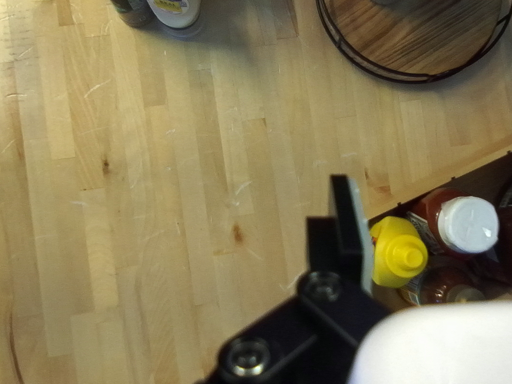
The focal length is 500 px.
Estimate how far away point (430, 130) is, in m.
0.623
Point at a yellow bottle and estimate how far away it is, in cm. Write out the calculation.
Pixel: (399, 250)
Endpoints: (397, 217), (401, 286)
Size in pixels = sqrt((401 - 397)**2 + (286 - 217)**2) = 69 px
Physical size ~ 6.7 cm
Depth = focal length * physical size / size in pixels = 500 * 6.7 / 69 = 48.6 cm
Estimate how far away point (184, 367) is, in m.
0.581
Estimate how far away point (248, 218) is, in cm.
59.7
